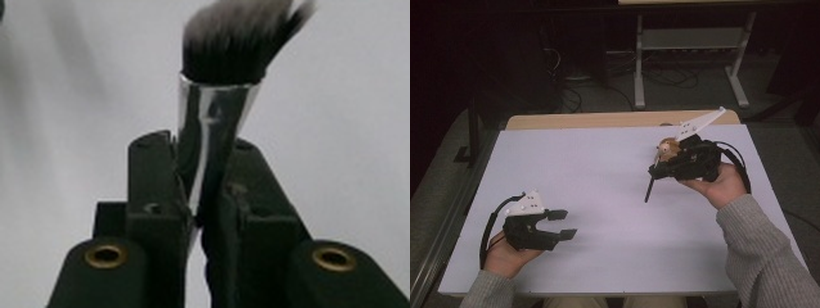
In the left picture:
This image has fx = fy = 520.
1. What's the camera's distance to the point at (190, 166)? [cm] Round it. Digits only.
9
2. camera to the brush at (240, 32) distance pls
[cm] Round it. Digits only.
7
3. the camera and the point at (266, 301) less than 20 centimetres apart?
yes
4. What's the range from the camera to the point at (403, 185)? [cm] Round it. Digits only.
31
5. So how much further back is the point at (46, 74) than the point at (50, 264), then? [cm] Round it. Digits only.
8
